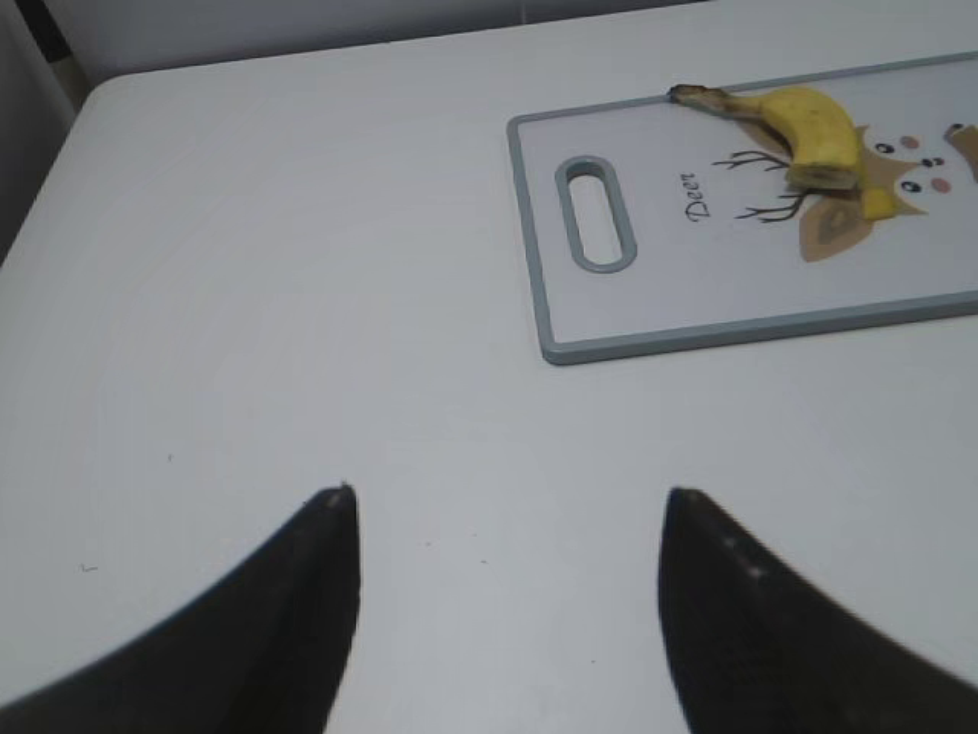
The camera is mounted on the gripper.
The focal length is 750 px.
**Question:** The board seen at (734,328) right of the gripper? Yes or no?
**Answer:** Yes

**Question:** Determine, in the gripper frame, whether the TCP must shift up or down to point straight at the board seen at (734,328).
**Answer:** Down

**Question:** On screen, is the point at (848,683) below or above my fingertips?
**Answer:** Below

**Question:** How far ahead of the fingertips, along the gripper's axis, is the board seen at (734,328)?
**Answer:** Approximately 295 mm

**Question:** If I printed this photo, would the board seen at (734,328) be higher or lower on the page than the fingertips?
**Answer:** Higher

